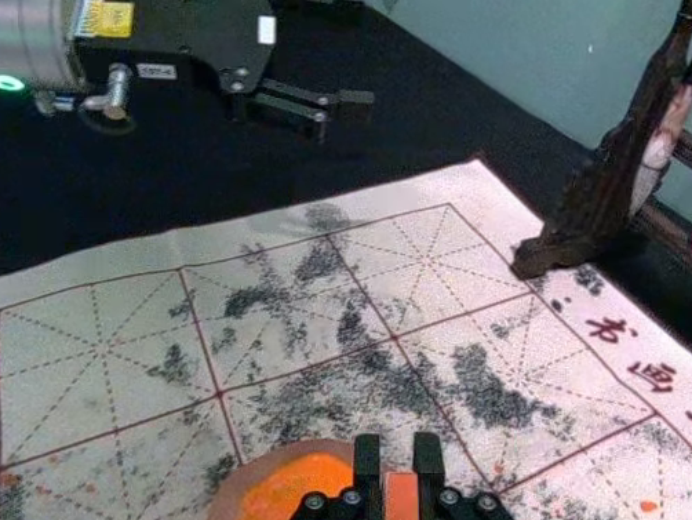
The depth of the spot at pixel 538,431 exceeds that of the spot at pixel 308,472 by 3.4cm.
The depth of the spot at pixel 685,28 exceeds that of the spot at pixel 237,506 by 3.7cm.
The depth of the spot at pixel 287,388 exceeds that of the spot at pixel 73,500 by 4.4cm.
